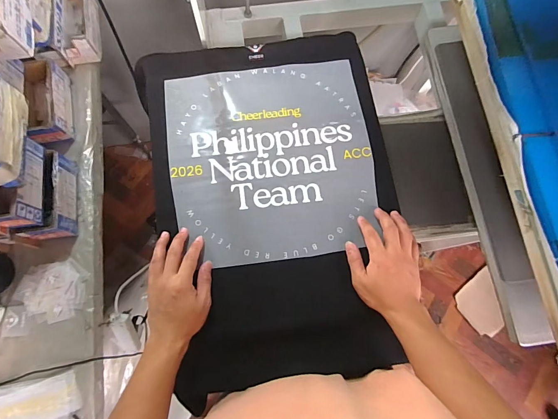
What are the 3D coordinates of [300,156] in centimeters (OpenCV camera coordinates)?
(3.7, -9.5, 58.5)

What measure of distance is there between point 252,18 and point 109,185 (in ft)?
3.406

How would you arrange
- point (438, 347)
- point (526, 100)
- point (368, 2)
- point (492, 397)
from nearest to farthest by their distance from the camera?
point (492, 397)
point (438, 347)
point (526, 100)
point (368, 2)

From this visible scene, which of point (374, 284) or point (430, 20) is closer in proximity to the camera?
point (374, 284)

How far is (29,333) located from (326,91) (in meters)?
0.742

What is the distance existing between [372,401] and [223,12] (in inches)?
33.84

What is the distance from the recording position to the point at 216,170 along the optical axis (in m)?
0.572

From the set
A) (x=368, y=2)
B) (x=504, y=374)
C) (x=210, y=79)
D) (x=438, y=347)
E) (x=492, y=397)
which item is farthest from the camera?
(x=504, y=374)

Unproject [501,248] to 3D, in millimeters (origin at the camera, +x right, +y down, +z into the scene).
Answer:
(381, 67, 575)

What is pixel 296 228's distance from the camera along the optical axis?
0.555 meters

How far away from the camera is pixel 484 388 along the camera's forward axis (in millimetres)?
393

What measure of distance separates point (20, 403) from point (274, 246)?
56.1cm

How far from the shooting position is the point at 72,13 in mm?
778

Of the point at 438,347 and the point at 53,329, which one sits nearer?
the point at 438,347

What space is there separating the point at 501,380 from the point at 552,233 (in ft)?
4.506

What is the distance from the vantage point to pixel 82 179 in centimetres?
69.8

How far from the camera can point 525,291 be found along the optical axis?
541mm

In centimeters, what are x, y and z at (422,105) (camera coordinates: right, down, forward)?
(54.9, -40.0, 127.6)

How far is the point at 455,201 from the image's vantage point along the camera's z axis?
0.693 m

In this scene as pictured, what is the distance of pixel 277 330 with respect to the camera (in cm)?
58.0

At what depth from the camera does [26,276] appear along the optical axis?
641 millimetres

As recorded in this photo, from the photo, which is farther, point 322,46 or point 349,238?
point 322,46

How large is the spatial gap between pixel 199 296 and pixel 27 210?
348 mm
